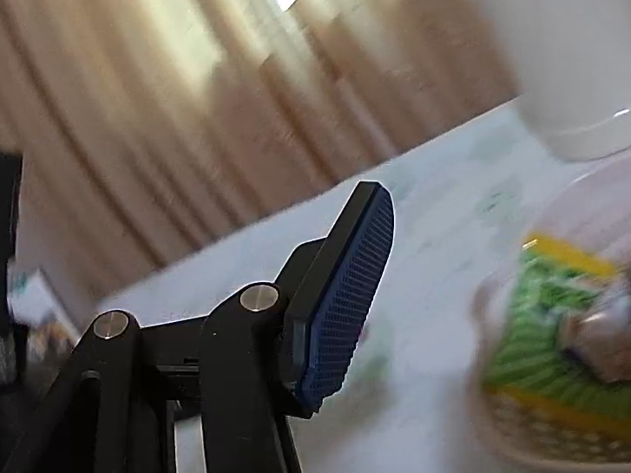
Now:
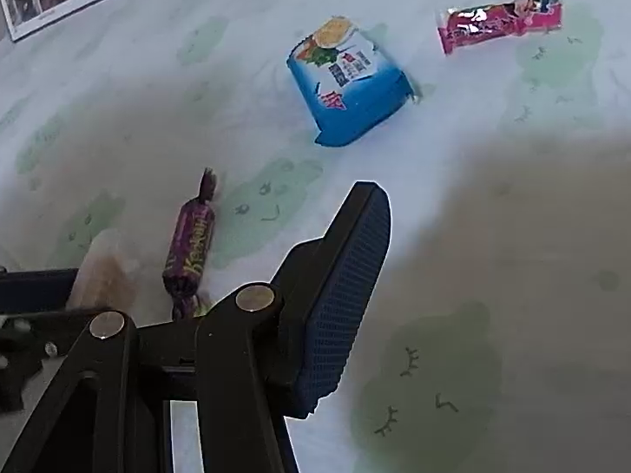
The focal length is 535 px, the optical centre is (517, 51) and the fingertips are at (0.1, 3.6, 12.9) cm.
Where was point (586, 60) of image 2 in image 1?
[386, 357]
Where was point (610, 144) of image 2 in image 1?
[406, 413]
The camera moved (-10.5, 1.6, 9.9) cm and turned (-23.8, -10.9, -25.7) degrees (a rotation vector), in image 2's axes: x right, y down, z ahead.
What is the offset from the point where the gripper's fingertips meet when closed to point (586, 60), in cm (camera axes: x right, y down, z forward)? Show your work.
Same point in image 1: (386, 357)
Lens distortion: too large to triangulate
Depth ≈ 26.4 cm
Right of the camera = (x - centre x) × depth / focal length = (586 - 517) × 26.4 / 535 = 3.4 cm
Down from the camera = (y - centre y) × depth / focal length = (60 - 51) × 26.4 / 535 = 0.4 cm
Offset = (right, down, depth) - fingertips = (3.4, 0.4, 26.4) - (0.1, 3.6, 12.9) = (3.3, -3.2, 13.5) cm
Between the fingers? no
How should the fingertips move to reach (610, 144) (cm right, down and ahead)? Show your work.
Same point in image 1: (406, 413)
Lens distortion: too large to triangulate
Depth ≈ 21.4 cm
Right of the camera = (x - centre x) × depth / focal length = (610 - 517) × 21.4 / 535 = 3.7 cm
Down from the camera = (y - centre y) × depth / focal length = (144 - 51) × 21.4 / 535 = 3.7 cm
Offset = (right, down, depth) - fingertips = (3.7, 3.7, 21.4) - (0.1, 3.6, 12.9) = (3.6, 0.1, 8.5) cm
Between the fingers? no
